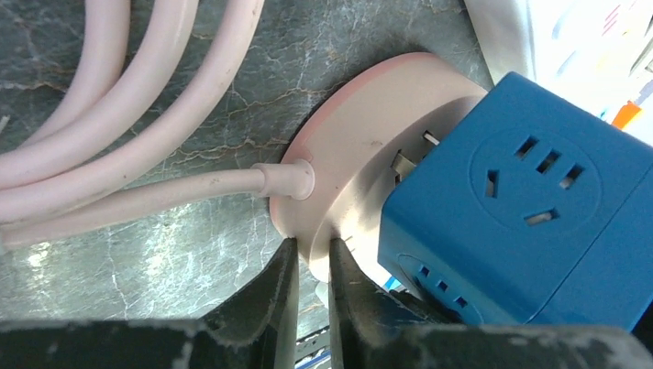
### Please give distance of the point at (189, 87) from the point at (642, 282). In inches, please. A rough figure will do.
Around 4 inches

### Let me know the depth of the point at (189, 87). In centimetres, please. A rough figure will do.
Around 8 centimetres

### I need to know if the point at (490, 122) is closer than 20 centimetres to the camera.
Yes

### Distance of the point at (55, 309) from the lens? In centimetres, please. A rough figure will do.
Around 12 centimetres

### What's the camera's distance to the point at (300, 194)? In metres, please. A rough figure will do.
Around 0.12 metres

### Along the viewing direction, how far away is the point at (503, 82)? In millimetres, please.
Around 115 millimetres

